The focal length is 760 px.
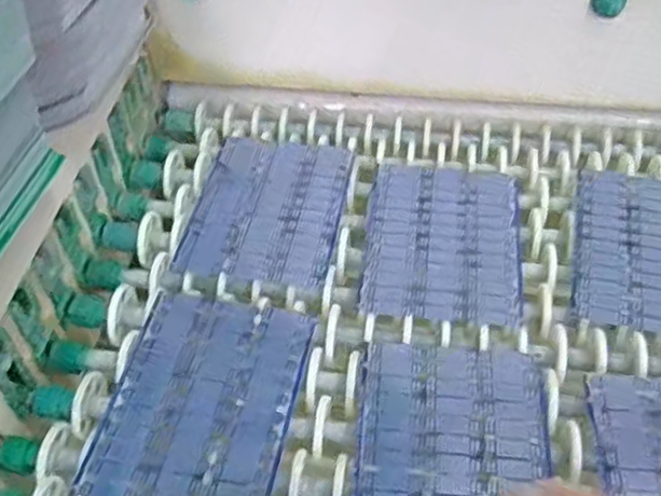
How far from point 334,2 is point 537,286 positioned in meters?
0.27

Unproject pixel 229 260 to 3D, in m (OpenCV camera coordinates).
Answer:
(-0.071, 0.009, 0.530)

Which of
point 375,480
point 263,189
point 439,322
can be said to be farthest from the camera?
point 263,189

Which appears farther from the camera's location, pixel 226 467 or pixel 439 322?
pixel 439 322

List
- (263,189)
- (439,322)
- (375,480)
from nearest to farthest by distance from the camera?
(375,480), (439,322), (263,189)

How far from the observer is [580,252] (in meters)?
0.52

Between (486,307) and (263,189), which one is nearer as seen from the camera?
(486,307)

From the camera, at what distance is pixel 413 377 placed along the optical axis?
0.46 meters

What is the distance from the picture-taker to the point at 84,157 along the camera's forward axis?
531mm

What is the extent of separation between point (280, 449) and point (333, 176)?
0.740 ft

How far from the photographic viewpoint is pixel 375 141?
0.62 meters

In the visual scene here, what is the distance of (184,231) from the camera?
1.807ft

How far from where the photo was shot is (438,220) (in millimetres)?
545

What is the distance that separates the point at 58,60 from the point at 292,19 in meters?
0.23

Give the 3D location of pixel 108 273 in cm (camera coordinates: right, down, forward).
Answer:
(-16.5, 1.9, 56.7)

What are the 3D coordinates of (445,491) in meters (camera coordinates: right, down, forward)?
(0.062, 0.131, 0.409)

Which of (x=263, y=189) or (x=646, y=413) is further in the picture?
(x=263, y=189)

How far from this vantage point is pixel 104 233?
57.2 cm

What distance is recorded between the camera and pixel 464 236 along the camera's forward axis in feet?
1.75

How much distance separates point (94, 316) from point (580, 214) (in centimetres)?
35.2

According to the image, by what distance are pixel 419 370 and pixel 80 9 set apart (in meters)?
0.30

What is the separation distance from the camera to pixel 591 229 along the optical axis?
0.53 metres

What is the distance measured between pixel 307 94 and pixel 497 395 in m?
0.32
